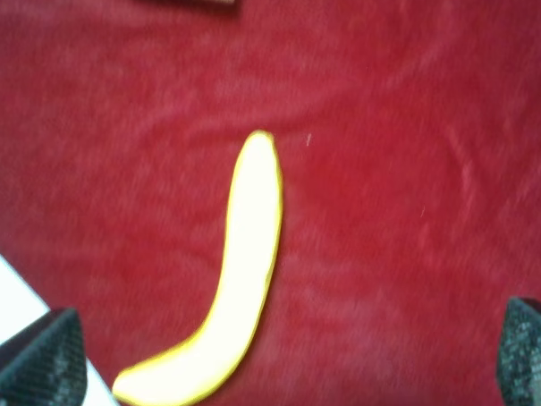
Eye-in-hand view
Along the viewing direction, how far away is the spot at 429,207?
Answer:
355 mm.
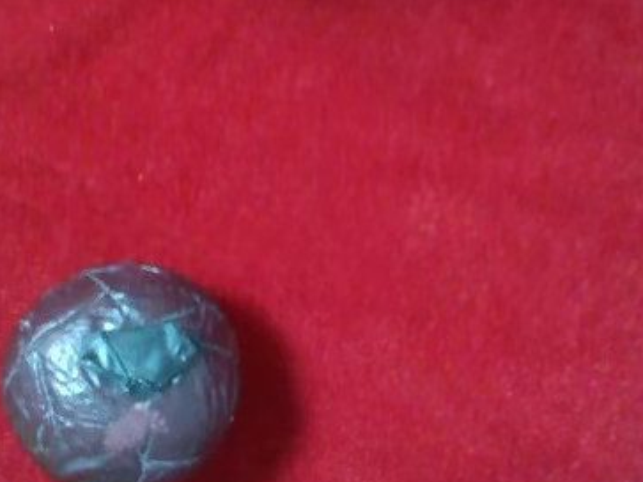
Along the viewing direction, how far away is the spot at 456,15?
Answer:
306 mm.
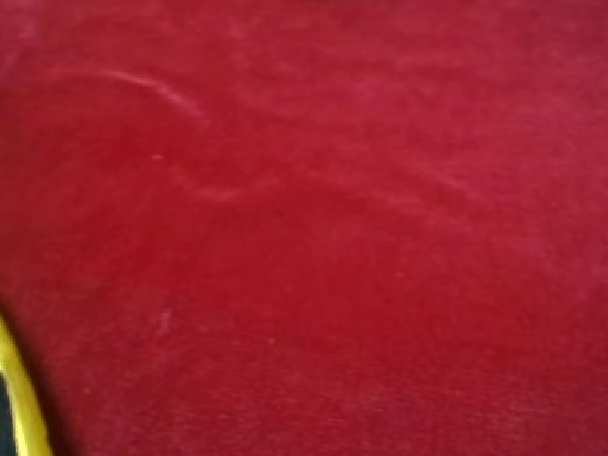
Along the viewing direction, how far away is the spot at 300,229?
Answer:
397 mm.
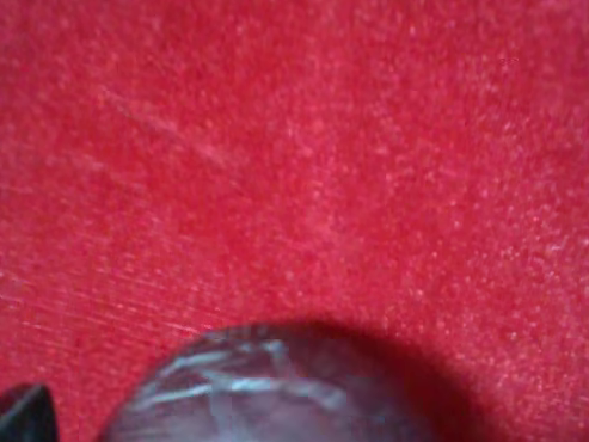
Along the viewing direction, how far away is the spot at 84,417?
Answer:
155 mm.
